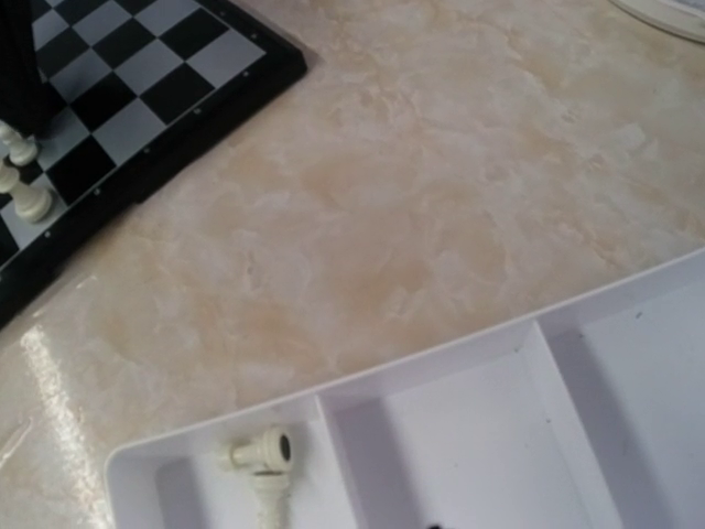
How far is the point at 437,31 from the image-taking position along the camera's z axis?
294 millimetres

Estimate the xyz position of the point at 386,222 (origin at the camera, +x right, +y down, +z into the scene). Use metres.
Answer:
(0.017, -0.019, 0.250)

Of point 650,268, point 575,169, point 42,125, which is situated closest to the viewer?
point 650,268

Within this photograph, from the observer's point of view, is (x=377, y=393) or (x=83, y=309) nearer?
(x=377, y=393)

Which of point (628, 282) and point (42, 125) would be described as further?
point (42, 125)

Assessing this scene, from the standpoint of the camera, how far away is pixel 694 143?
24.6cm

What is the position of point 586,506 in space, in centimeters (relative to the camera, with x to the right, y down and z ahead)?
(8.8, 8.9, 18.8)

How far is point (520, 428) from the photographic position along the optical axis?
204 mm

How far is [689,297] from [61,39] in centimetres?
37.2

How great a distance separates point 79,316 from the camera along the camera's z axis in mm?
251

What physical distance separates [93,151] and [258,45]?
10.2cm

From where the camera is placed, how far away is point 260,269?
0.813 ft

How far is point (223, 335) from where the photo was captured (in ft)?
0.779

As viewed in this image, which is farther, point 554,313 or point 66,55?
point 66,55

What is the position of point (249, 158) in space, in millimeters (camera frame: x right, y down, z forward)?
(-48, -53, 274)

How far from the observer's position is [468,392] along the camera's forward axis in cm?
21.2

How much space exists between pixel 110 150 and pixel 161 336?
0.101 m

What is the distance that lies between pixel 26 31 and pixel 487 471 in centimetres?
29.5

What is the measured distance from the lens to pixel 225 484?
0.209 meters

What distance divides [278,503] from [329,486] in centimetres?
2.0

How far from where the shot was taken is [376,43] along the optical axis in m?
0.296

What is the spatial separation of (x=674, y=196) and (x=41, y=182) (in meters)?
0.310

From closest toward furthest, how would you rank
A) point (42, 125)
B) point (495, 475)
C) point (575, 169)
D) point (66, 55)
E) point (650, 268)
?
point (495, 475) < point (650, 268) < point (575, 169) < point (42, 125) < point (66, 55)
